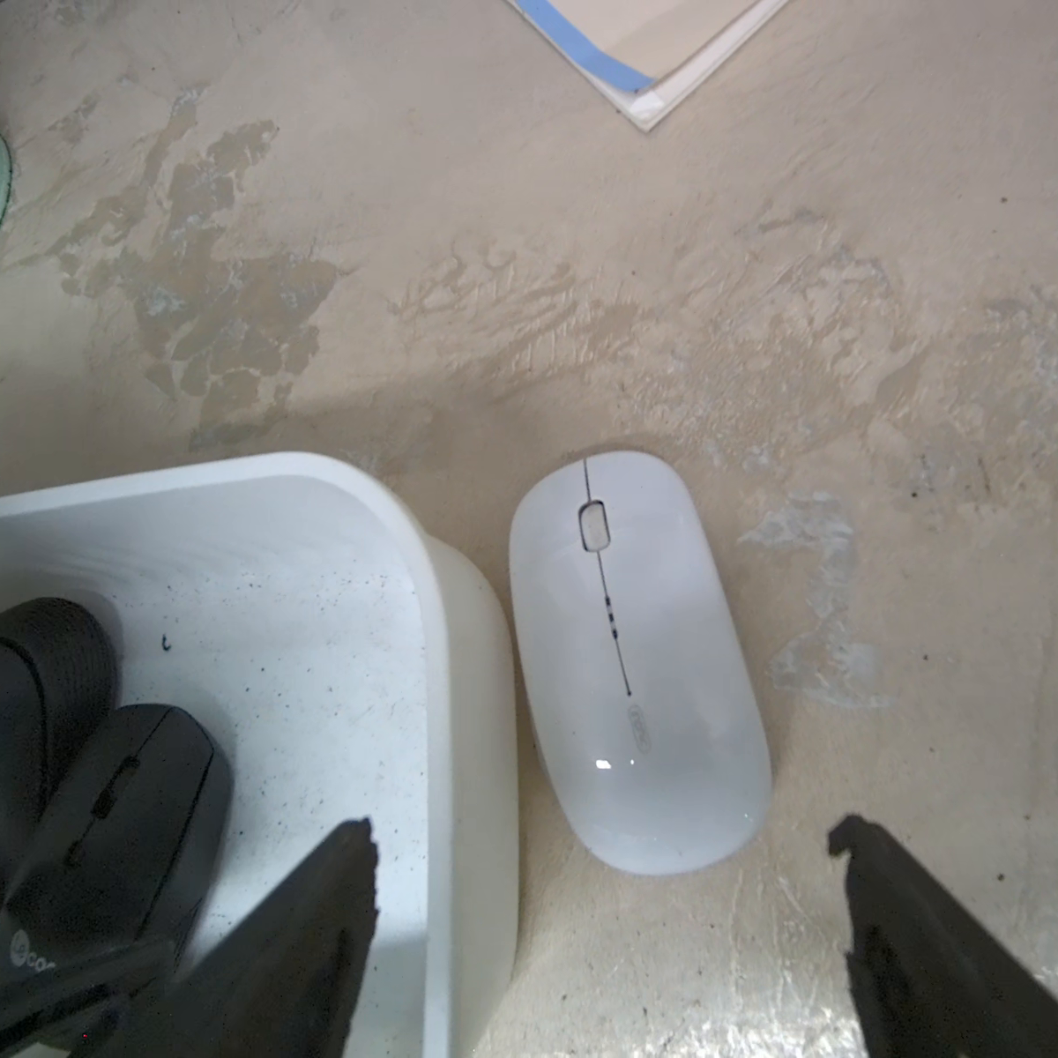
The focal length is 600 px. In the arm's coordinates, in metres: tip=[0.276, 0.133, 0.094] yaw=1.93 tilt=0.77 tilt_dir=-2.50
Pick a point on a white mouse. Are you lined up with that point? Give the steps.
White mouse: pixel (644, 711)
Going straight down, the gripper lands at: (668, 807)
Offset right in the image ≈ -0.005 m
Offset up in the image ≈ 0.021 m
Image right, in the arm's axes = (cos(yaw), sin(yaw)) = (cos(1.93), sin(1.93)) = (-0.352, 0.936)
Image up, in the arm's axes = (-sin(yaw), cos(yaw)) = (-0.936, -0.352)
Move = offset right × image right + offset up × image up = -0.005 × (-0.352, 0.936) + 0.021 × (-0.936, -0.352) = (-0.018, -0.012) m
Target = tip + move = (0.276, 0.133) + (-0.018, -0.012) = (0.258, 0.121) m
Length of the move = √((-0.018)² + (-0.012)²) = 0.022 m
Lined up (within 0.02 m)? 0.022 ≥ 0.02, so no
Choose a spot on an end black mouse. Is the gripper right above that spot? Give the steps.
End black mouse: pixel (27, 689)
Going straight down, the gripper lands at: (668, 807)
Offset right in the image ≈ -0.223 m
Offset up in the image ≈ 0.024 m
Image right, in the arm's axes = (cos(yaw), sin(yaw)) = (cos(1.93), sin(1.93)) = (-0.352, 0.936)
Image up, in the arm's axes = (-sin(yaw), cos(yaw)) = (-0.936, -0.352)
Move = offset right × image right + offset up × image up = -0.223 × (-0.352, 0.936) + 0.024 × (-0.936, -0.352) = (0.056, -0.217) m
Target = tip + move = (0.276, 0.133) + (0.056, -0.217) = (0.332, -0.084) m
Length of the move = √(0.056² + (-0.217)²) = 0.224 m
Lined up (within 0.02 m)? 0.224 ≥ 0.02, so no
